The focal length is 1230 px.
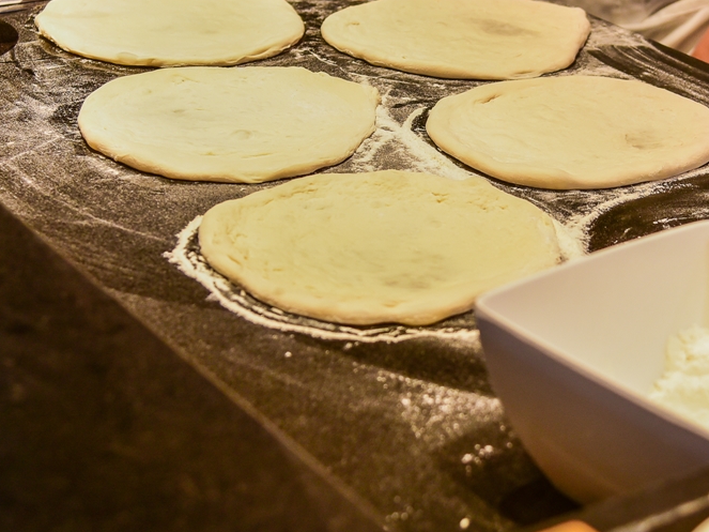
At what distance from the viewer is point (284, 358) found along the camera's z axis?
1.36m

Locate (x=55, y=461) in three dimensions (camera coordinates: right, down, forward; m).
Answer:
(-0.21, 0.14, 0.89)

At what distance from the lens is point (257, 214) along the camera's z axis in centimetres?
167

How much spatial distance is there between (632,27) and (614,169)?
1106 millimetres

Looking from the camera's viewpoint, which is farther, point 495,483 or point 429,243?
point 429,243

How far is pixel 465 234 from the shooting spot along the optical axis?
1.64 meters

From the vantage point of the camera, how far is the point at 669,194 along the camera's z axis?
69.6 inches

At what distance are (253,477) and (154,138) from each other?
1.08 m

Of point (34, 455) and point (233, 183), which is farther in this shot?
point (233, 183)

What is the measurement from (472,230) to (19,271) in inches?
26.4

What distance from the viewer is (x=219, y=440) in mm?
924

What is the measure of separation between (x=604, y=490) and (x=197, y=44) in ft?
4.82

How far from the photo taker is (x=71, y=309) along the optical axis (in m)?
1.11

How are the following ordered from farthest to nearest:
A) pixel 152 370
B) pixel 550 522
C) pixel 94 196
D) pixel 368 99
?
pixel 368 99 > pixel 94 196 > pixel 152 370 > pixel 550 522

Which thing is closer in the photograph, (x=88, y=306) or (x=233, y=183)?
(x=88, y=306)

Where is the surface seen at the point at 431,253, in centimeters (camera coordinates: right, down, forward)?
(10, -2, 159)

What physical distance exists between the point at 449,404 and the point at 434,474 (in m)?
0.13

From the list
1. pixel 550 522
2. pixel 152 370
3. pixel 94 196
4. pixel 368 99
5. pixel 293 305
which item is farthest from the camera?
pixel 368 99

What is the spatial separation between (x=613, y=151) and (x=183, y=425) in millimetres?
1109

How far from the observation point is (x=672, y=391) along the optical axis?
1.13 m

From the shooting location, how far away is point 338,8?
2.52 metres

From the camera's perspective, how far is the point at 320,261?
1559mm

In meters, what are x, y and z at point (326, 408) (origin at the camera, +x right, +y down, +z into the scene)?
(-0.03, 0.15, 1.27)
